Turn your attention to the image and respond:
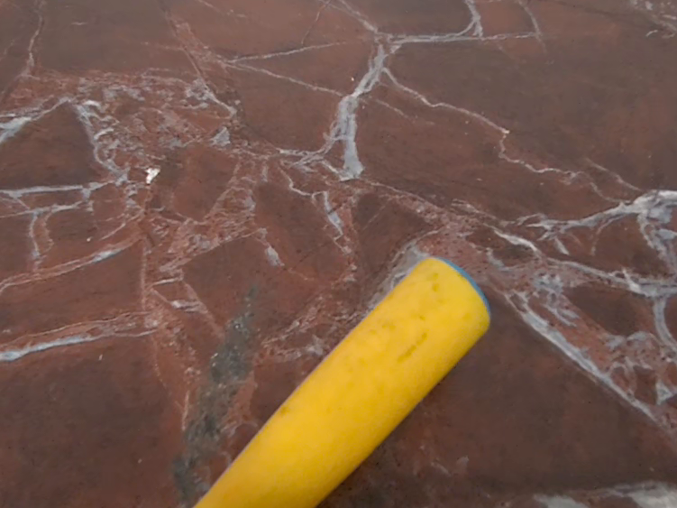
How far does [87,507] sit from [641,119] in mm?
246

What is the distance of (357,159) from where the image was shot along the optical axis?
22.7cm

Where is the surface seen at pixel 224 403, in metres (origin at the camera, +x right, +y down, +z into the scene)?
(-0.032, 0.038, 0.173)

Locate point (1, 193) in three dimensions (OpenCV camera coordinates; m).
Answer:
(-0.111, -0.019, 0.199)

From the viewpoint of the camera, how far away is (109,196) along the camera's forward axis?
0.668 ft

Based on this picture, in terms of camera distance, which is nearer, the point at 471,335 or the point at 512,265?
the point at 471,335

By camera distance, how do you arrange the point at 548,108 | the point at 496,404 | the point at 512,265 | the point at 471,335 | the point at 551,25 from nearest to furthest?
the point at 471,335
the point at 496,404
the point at 512,265
the point at 548,108
the point at 551,25

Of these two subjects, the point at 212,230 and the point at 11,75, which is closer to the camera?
the point at 212,230

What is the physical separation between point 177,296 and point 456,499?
0.317 feet

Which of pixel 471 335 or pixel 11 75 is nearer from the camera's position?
pixel 471 335

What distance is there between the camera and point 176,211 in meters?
0.204

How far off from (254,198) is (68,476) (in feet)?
0.317

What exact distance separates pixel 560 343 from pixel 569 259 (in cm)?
3.2

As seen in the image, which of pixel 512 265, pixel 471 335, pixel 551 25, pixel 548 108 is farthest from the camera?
pixel 551 25

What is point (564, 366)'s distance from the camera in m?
0.192

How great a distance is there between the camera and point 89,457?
0.161m

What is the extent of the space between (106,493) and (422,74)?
0.187 metres

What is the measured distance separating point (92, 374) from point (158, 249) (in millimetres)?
42

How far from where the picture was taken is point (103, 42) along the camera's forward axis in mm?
243

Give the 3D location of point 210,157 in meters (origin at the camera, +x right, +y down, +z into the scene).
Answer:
(-0.046, -0.033, 0.218)

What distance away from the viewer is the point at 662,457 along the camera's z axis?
180 mm

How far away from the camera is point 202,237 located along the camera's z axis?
0.655 feet

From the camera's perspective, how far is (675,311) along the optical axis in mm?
208
